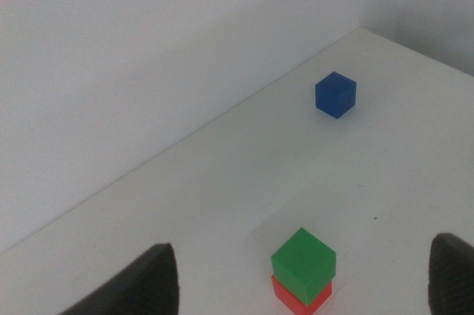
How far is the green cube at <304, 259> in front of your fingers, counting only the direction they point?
10.2 inches

